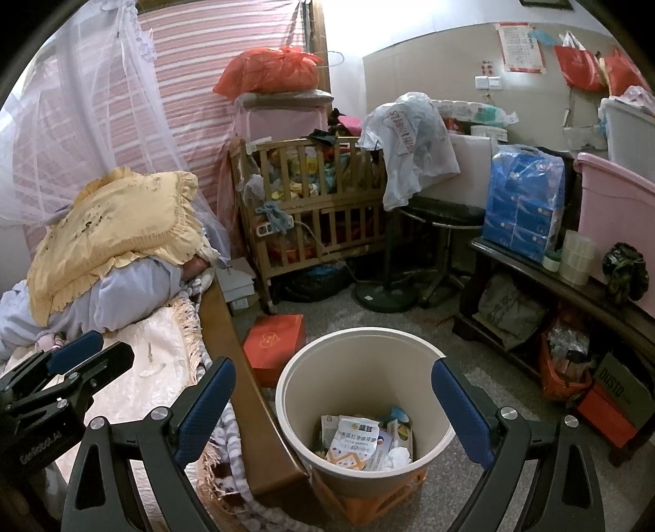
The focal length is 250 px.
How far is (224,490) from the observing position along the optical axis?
7.78 inches

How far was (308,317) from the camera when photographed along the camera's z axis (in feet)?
3.999

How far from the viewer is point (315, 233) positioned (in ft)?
3.907

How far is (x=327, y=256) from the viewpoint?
4.183 feet

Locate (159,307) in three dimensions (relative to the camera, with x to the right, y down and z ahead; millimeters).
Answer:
(-412, 42, 510)

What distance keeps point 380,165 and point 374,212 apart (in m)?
0.256

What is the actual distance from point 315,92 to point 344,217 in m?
0.729

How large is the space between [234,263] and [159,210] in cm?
87.8

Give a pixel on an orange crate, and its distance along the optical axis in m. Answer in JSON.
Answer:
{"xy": [377, 503], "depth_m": 0.363}

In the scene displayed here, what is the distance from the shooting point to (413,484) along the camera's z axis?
467mm

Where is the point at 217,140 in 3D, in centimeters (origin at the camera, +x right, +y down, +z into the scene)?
(-72.7, -96.8, 131.1)

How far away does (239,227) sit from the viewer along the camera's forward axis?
4.943 ft

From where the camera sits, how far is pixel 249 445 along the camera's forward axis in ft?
0.831

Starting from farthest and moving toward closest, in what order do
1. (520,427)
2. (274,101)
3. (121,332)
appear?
(274,101) → (121,332) → (520,427)

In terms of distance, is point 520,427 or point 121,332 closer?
point 520,427

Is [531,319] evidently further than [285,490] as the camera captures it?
Yes

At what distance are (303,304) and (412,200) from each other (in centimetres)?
75.2

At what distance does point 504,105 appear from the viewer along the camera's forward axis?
32.07 inches
